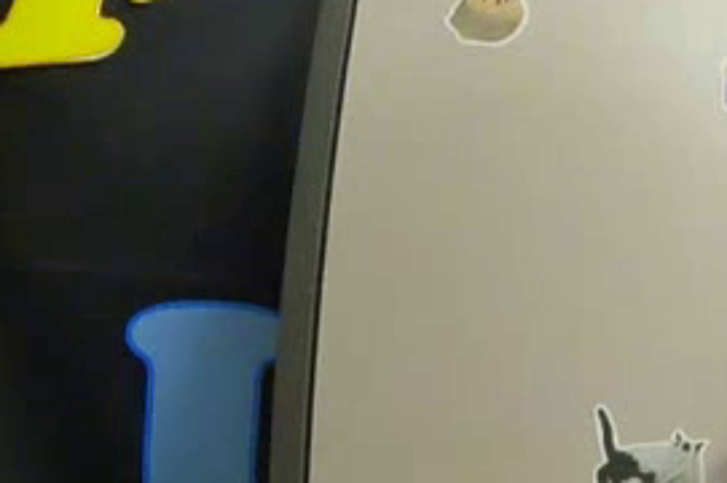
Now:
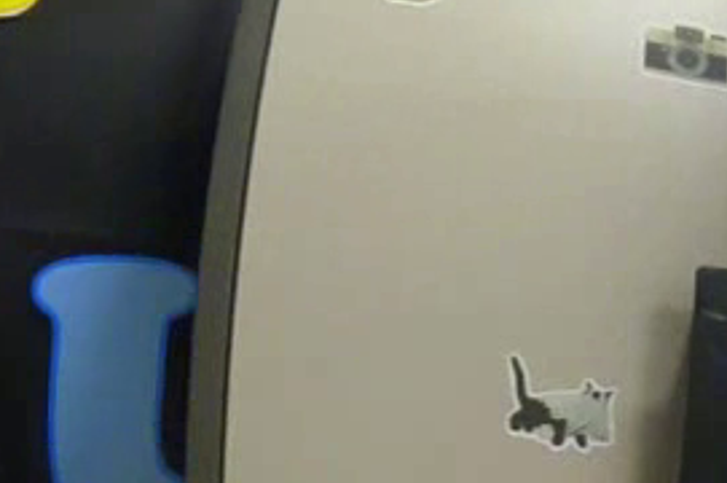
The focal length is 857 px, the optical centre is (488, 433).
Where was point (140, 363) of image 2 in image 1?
[233, 409]
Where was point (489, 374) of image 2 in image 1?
[576, 425]
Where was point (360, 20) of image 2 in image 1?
[434, 60]
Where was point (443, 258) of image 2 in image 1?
[527, 305]
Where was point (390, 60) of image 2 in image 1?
[465, 101]
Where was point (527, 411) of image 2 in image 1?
[614, 464]
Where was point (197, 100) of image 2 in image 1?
[285, 143]
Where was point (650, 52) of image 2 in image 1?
out of view
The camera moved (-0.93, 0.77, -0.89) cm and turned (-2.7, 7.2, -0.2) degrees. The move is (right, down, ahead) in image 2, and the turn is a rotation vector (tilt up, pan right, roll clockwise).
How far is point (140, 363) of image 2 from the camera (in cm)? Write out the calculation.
Same point in image 1: (233, 409)
Lens distortion: too large to triangulate
Depth by eye ≈ 75.0 cm
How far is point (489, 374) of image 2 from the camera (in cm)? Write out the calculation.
Same point in image 1: (576, 425)
Lens distortion: too large to triangulate
Depth by eye ≈ 39.6 cm
